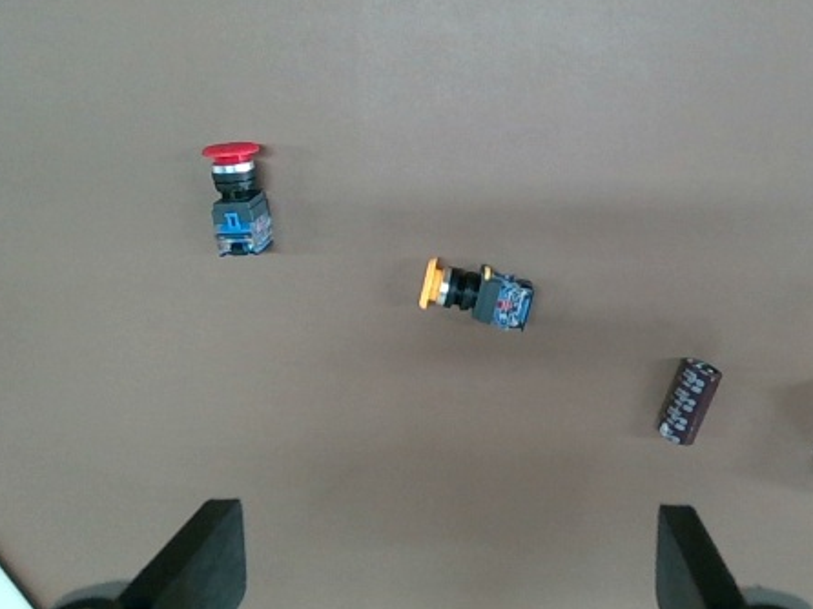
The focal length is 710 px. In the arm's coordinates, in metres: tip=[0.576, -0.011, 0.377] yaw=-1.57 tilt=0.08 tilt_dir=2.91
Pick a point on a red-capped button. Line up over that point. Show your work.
Red-capped button: pixel (237, 152)
Where the gripper would land: (493, 246)
Error right in the picture ≈ -0.176 m
Error up in the picture ≈ 0.075 m
Picture right, in the arm's axes = (cos(yaw), sin(yaw)) = (cos(-1.57), sin(-1.57)) = (0.001, -1.000)
Picture up, in the arm's axes = (-sin(yaw), cos(yaw)) = (1.000, 0.001)
Move = error right × picture right + error up × picture up = -0.176 × (0.001, -1.000) + 0.075 × (1.000, 0.001) = (0.075, 0.176) m
Target = tip + move = (0.576, -0.011) + (0.075, 0.176) = (0.651, 0.165) m
Length of the move = √(0.075² + 0.176²) = 0.191 m
Lined up already (within 0.02 m)? 0.191 ≥ 0.02, so no
